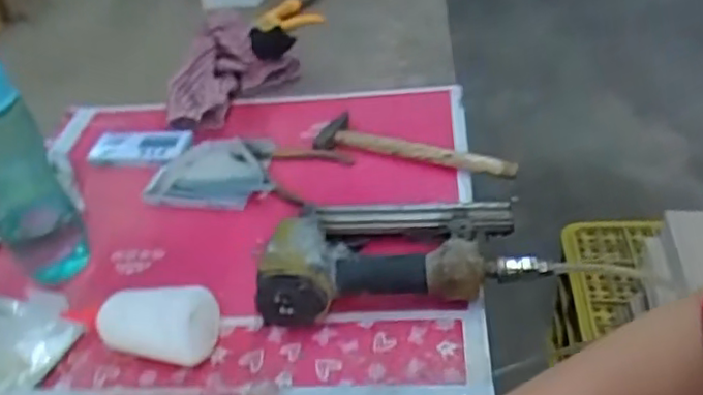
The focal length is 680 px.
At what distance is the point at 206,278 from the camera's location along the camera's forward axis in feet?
2.232

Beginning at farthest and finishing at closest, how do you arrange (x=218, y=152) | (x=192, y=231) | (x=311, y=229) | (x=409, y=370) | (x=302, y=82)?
(x=302, y=82), (x=218, y=152), (x=192, y=231), (x=311, y=229), (x=409, y=370)

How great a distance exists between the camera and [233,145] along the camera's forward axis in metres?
0.848

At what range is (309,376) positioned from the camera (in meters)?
0.568

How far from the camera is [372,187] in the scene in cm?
81.8

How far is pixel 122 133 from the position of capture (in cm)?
90.2

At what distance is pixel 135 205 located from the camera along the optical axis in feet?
2.599

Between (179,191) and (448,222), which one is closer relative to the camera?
(448,222)

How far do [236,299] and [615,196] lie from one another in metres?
1.407

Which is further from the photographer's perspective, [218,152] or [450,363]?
[218,152]

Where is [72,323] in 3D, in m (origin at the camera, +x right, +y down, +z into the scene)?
(-0.262, 0.118, 0.640)

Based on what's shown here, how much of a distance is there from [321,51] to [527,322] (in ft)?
2.835

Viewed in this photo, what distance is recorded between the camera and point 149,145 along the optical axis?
2.852 ft

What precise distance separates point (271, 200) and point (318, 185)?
0.286ft

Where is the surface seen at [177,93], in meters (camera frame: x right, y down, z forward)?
(-0.243, -0.145, 0.948)

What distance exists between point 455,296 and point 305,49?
528mm

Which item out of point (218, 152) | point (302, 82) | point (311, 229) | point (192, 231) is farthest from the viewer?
point (302, 82)

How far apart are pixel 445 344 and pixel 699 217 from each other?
481mm

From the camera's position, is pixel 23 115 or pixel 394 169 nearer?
pixel 23 115

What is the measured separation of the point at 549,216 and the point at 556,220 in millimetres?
22

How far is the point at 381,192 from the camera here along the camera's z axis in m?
0.820

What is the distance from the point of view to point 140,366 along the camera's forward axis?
0.595m

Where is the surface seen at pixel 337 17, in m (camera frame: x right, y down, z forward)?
(-0.022, -0.280, 1.054)
